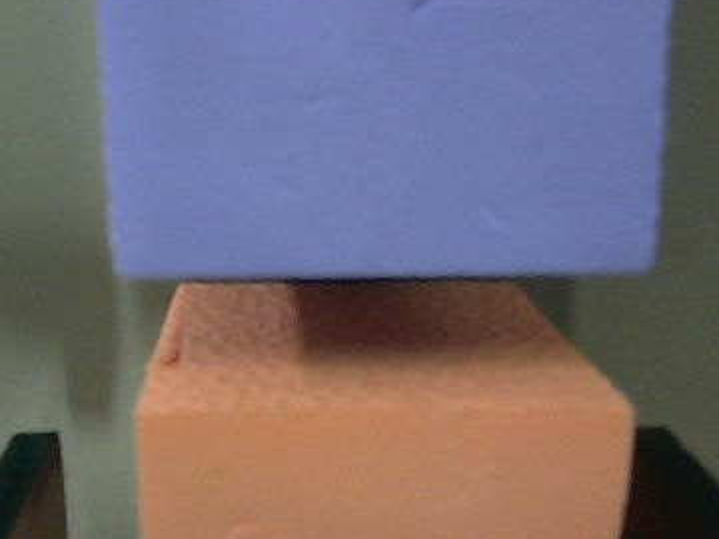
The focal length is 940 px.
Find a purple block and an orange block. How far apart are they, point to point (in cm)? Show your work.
Purple block: pixel (386, 8), depth ≈ 10.1 cm
Orange block: pixel (376, 506), depth ≈ 11.0 cm
Gap in the image plane ≈ 5.7 cm
Depth gap = 11.0 - 10.1 = 0.9 cm
Total distance = √(gap in the image plane² + depth gap²) = √(5.7² + 0.9²) = 5.8 cm
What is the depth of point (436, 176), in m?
0.105
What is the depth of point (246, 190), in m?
0.105
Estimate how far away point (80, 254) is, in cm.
16.8
